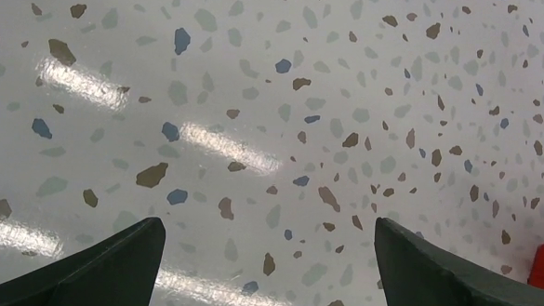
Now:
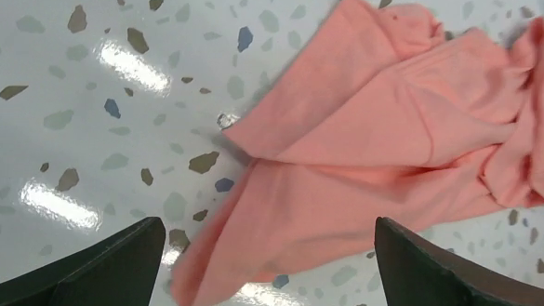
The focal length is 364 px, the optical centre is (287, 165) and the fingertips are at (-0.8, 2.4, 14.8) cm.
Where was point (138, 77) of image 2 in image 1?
[68, 92]
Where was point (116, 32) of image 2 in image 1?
[36, 44]
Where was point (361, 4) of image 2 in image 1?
out of view
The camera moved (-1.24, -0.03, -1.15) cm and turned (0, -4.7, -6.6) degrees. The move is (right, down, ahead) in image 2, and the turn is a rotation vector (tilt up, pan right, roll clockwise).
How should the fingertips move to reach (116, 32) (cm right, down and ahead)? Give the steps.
Match in image 1: (36, 44)
Lens distortion: small
Without the rotation = (36, 44) rotated by (0, 4.7, 6.6) degrees = (92, 25)
Parallax in x = 92 − 116 = -24 px
Pixels from centre = 92 − 287 = -195 px
Depth = (focal length × move right − pixels from centre × move ahead) / parallax = (364 × (-1.24) − (-195) × (-1.15)) / (-24) = (-451.36 − 224.25) / (-24) = -675.61 / (-24) = 28.2 cm
Right of the camera ≈ -13.4 cm
Down from the camera ≈ -10.4 cm
Offset = (right, down, depth) − fingertips = (-13.4, -10.4, 28.2) − (-0.8, 2.4, 14.8) = (-12.6, -12.8, 13.4) cm
Would the fingertips close on that exact spot? no
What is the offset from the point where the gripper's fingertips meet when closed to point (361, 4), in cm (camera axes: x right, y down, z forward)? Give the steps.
Match in image 1: out of view, so can't triangulate
Depth ≈ 33.0 cm
Right of the camera ≈ 6.7 cm
Down from the camera ≈ -14.8 cm
Offset = (right, down, depth) − fingertips = (6.7, -14.8, 33.0) − (-0.8, 2.4, 14.8) = (7.5, -17.2, 18.2) cm
Would the fingertips close on that exact spot? no
